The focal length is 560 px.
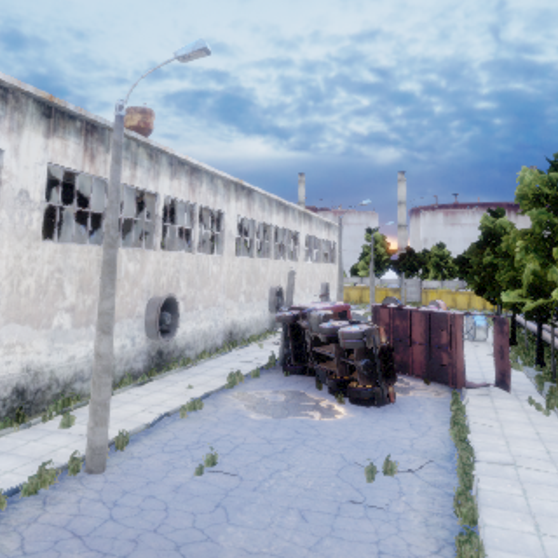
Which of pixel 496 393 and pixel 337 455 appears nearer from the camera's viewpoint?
pixel 337 455

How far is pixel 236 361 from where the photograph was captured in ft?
97.7

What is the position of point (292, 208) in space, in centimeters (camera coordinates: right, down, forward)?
(97, -630, 4748)

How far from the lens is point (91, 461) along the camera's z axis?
13558 millimetres

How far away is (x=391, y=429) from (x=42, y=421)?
10686 mm

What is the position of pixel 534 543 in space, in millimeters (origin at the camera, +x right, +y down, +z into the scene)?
(4613, 4668, 11902)

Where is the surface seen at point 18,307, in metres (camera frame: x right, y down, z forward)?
(-7.99, 0.80, 16.78)

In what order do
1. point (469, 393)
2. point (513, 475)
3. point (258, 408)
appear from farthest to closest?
point (469, 393), point (258, 408), point (513, 475)

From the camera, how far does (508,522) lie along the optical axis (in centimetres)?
1274

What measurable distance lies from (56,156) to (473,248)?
43.1 m

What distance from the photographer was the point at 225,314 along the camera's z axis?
110 feet

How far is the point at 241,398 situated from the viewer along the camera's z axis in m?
21.9

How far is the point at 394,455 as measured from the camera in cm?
1641

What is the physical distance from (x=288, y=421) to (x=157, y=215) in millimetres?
11005

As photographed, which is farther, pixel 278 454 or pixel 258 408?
pixel 258 408

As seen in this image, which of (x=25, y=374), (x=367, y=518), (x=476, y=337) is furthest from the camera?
(x=476, y=337)

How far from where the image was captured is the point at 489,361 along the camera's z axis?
34.3 m

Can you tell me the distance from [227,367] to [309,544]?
56.9 ft

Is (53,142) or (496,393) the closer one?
(53,142)

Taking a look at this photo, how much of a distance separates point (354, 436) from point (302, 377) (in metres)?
8.76

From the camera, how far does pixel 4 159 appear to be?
15.5 meters

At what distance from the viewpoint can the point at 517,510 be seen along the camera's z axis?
1339 centimetres

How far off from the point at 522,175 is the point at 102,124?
18335 millimetres
